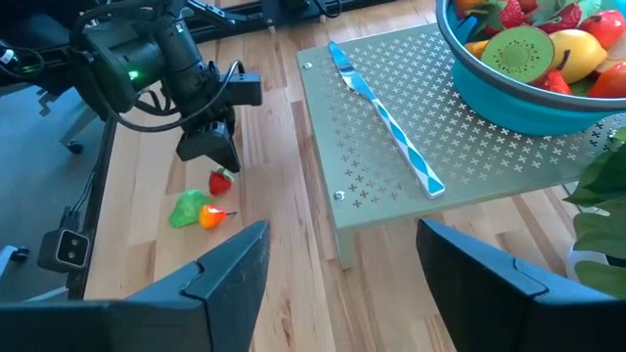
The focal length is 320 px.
**Question:** Using a heat-style depth colormap where near is light and far is dark, would the small red toy strawberry at x=220, y=181 or the plant at x=599, y=194 be the darker patch? Answer the plant at x=599, y=194 or the small red toy strawberry at x=220, y=181.
**Answer:** the small red toy strawberry

**Question:** If a depth cutoff kept only the closer of the small red toy strawberry at x=220, y=181 and the plant at x=599, y=194, would the small red toy strawberry at x=220, y=181 be cut out?
**Answer:** yes

**Question:** If the plant at x=599, y=194 and the knife at x=433, y=187 traded places in a tray, with the knife at x=433, y=187 moving to where the plant at x=599, y=194 is, which way in the image would the knife at x=433, y=187 move, right or left?
**Answer:** right

**Question:** Which object has less sideways clearance from the picture's right border, the plant at x=599, y=194 or the small red toy strawberry at x=220, y=181?
**Answer:** the plant

**Question:** If the small red toy strawberry at x=220, y=181 stays put and the knife at x=433, y=187 is nudged sideways toward it, is the knife at x=433, y=187 nudged left or right?
**Answer:** left

